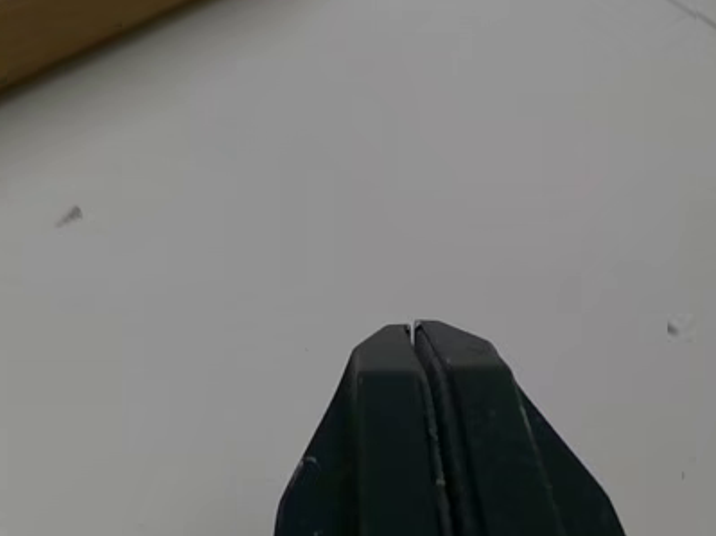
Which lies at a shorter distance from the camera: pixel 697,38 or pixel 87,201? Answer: Pixel 87,201.
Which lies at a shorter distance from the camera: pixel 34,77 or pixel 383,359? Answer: Pixel 383,359.
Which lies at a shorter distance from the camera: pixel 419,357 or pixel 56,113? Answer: Pixel 419,357.
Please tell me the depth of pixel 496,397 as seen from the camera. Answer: 7.2 centimetres.
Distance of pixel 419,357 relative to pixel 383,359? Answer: 0.5 centimetres.
